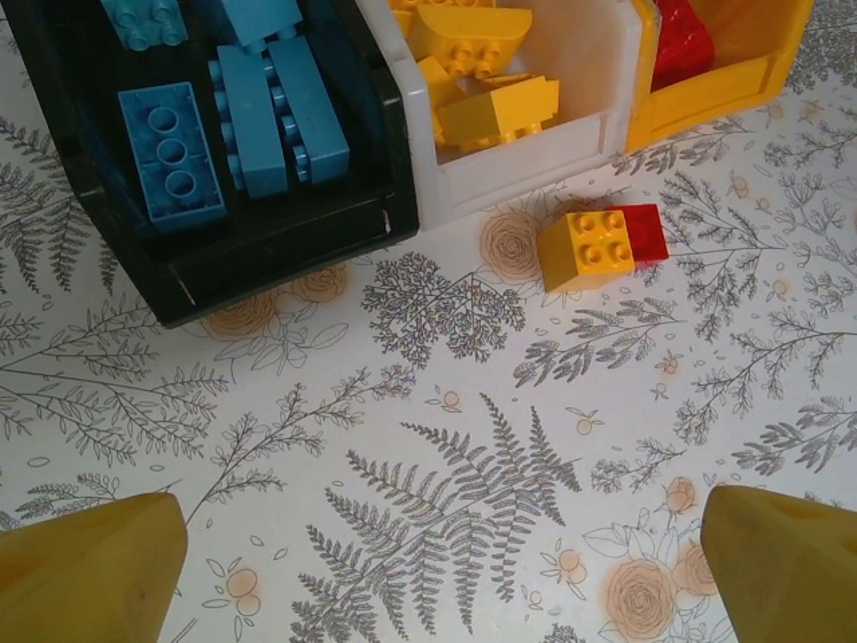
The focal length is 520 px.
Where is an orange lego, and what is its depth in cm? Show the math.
Location: (584, 251)
Edges: (539, 258), (629, 242)
Apparent span = sqrt((629 - 539)^2 + (258 - 242)^2) = 91 px
True span ≈ 4.7 cm
Depth = focal length * true span / apparent span = 520 * 4.7 / 91 = 26.9 cm
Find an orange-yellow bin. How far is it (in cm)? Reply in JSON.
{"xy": [757, 34], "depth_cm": 29.8}
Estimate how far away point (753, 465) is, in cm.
29.2
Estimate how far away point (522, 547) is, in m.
0.257
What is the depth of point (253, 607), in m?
0.228
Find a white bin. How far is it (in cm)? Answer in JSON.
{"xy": [581, 43], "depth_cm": 25.8}
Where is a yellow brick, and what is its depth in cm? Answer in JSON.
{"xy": [474, 40], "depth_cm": 26.9}
